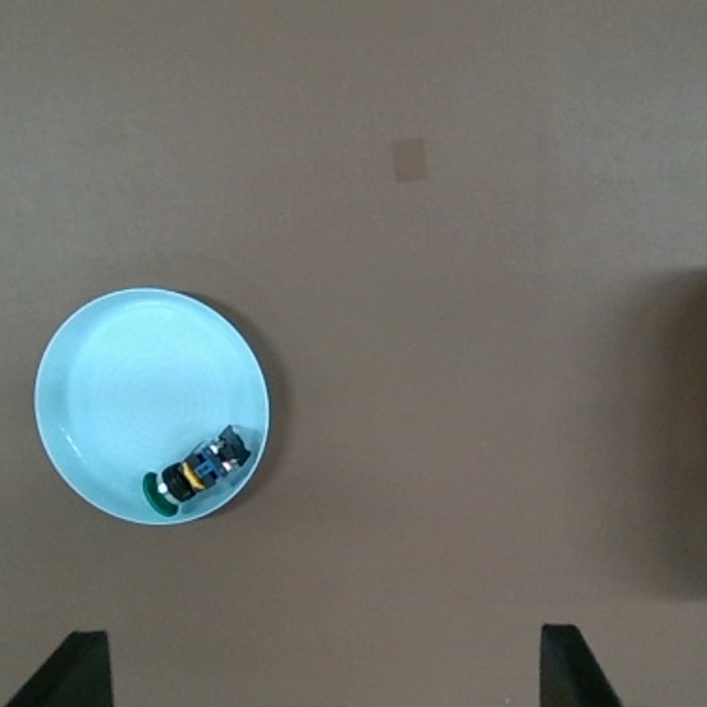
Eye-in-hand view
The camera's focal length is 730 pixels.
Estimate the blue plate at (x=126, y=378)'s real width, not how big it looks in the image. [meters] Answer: Approx. 0.186 m.
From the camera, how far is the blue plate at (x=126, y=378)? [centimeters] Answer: Approx. 57.0 cm.
